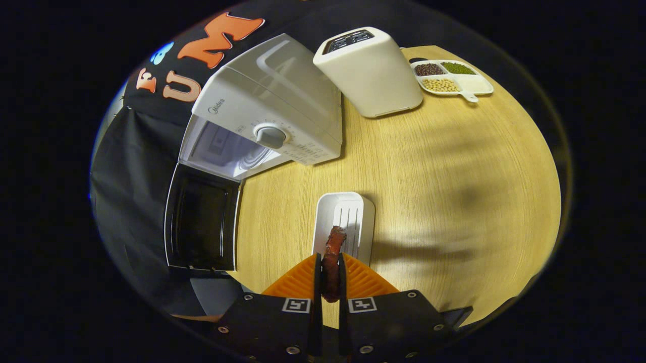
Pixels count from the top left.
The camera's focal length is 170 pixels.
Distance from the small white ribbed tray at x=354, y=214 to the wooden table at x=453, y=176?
Roughly 16.5 cm.
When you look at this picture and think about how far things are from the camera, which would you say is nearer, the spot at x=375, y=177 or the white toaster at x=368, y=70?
The white toaster at x=368, y=70 is the nearer one.
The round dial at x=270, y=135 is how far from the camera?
Depth: 20.0 cm.
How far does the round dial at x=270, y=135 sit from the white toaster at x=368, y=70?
Somewhere around 16.4 cm.
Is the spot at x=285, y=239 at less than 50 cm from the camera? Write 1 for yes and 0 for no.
1
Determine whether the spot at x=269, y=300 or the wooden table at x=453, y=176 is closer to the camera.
The nearer one is the spot at x=269, y=300.
